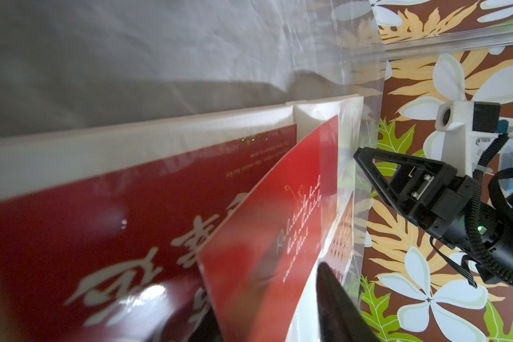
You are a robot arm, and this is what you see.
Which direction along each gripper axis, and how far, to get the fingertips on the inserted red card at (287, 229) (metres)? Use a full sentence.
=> Relative to the jaws and in their own frame, the inserted red card at (287, 229) is 0.003 meters right, 0.012 meters up and 0.016 meters forward.
